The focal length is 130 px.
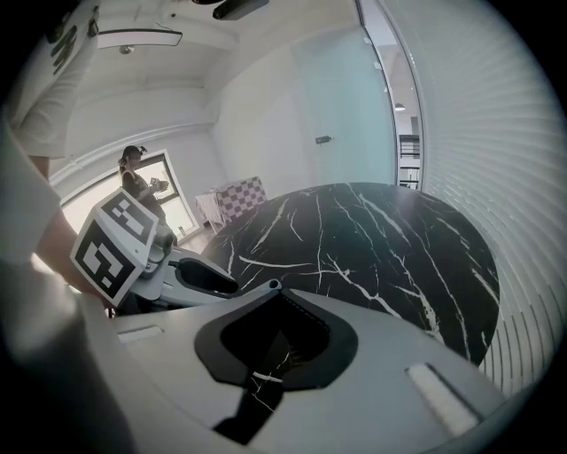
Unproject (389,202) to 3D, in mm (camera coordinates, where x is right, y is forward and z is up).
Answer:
(330, 353, 66)

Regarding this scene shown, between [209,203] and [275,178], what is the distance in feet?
3.819

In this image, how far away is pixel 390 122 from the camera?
3.315ft

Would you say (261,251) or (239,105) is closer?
(261,251)

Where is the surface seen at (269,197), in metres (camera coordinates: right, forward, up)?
(-0.268, 2.496, 0.503)

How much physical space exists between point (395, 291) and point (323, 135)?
1.807m

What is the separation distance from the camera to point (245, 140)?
2.101m

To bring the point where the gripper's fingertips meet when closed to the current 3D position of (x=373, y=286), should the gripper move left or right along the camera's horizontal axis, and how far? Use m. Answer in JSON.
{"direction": "right", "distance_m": 0.136}

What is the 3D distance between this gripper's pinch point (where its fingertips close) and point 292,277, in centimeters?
12.6

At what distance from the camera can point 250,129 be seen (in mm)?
1932

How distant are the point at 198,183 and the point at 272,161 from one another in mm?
1758

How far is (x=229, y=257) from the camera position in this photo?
1.082ft

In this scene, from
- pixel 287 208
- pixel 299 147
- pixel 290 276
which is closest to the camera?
pixel 290 276

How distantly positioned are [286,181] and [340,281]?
2.075 meters

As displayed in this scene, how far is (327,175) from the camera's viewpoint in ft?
5.602

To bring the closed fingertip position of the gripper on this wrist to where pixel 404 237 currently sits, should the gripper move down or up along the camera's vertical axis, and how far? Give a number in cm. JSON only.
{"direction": "up", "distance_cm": 2.6}

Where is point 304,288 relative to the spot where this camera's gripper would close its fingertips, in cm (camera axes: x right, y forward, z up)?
(3.9, 9.1, -4.9)

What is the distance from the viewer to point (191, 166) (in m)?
2.373

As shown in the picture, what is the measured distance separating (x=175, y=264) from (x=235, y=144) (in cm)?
277.6

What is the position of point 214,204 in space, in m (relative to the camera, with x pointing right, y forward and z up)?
(-0.760, 1.369, 0.214)

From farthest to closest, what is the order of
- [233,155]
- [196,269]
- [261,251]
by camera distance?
[233,155], [261,251], [196,269]

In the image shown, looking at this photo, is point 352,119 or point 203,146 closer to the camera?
point 352,119

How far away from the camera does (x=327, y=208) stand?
1.403ft

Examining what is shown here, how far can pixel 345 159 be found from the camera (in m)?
1.480

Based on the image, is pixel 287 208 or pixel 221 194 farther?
pixel 221 194

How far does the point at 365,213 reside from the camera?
1.114ft

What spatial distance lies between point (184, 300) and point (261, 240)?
0.260m
